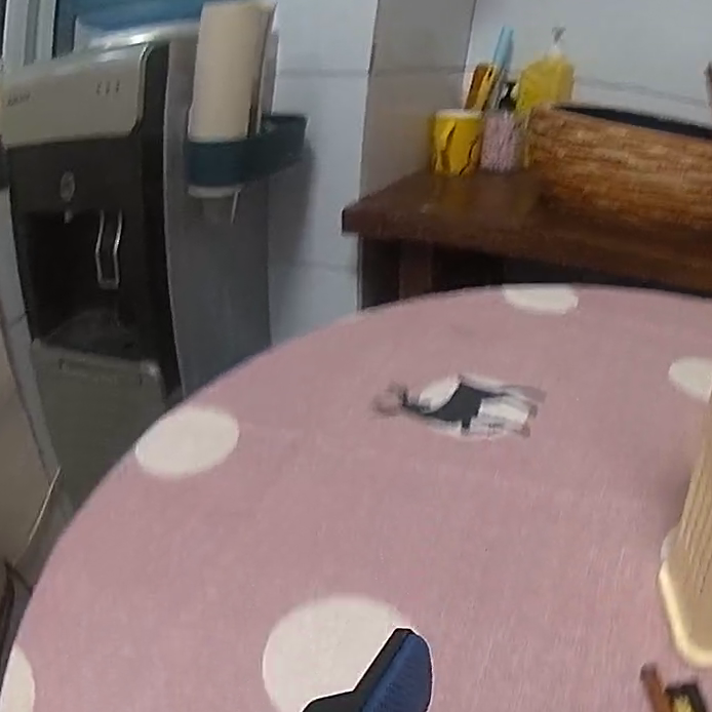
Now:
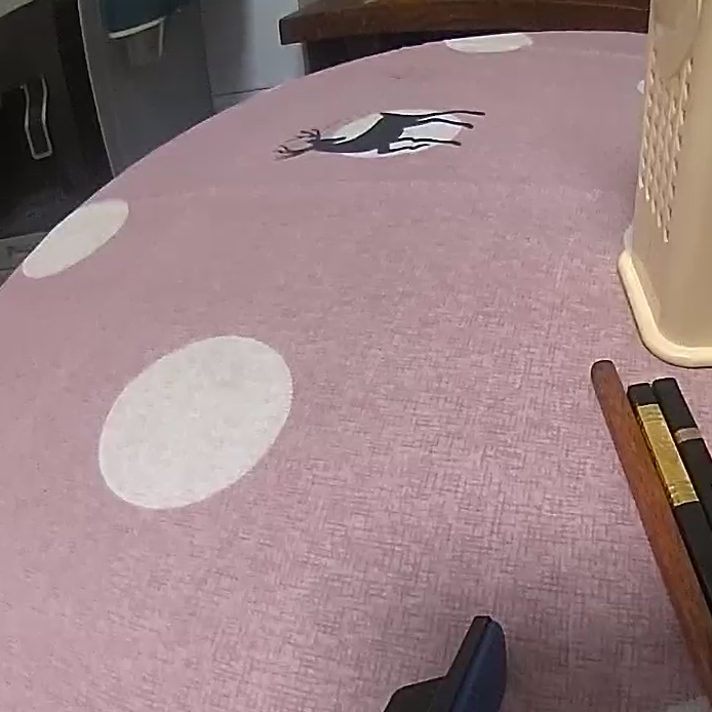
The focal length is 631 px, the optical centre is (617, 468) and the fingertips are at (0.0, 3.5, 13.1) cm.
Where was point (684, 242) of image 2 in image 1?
[711, 595]
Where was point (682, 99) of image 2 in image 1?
out of view
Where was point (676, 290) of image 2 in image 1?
[702, 621]
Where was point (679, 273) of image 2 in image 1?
[705, 611]
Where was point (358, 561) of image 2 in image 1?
out of view
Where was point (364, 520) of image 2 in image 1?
out of view
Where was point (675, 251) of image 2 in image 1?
[704, 600]
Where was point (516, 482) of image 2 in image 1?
out of view
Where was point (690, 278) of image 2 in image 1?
out of view
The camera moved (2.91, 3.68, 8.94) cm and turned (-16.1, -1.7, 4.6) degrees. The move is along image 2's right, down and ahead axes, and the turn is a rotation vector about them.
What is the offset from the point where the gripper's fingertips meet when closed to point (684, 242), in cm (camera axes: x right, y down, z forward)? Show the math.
In image 1: (711, 595)
Lens distortion: too large to triangulate
Depth ~ 15.9 cm
Right of the camera ~ 1.8 cm
Down from the camera ~ -6.0 cm
From the fingertips = (right, down, depth) - fingertips = (1.8, -6.0, 15.9) - (0.0, 3.5, 13.1) = (1.8, -9.5, 2.8) cm
Between the fingers? no
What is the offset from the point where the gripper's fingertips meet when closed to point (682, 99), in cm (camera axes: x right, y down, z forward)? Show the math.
In image 1: out of view, so can't triangulate
Depth ~ 13.4 cm
Right of the camera ~ 1.6 cm
Down from the camera ~ -9.0 cm
From the fingertips = (right, down, depth) - fingertips = (1.6, -9.0, 13.4) - (0.0, 3.5, 13.1) = (1.6, -12.5, 0.3) cm
Between the fingers? no
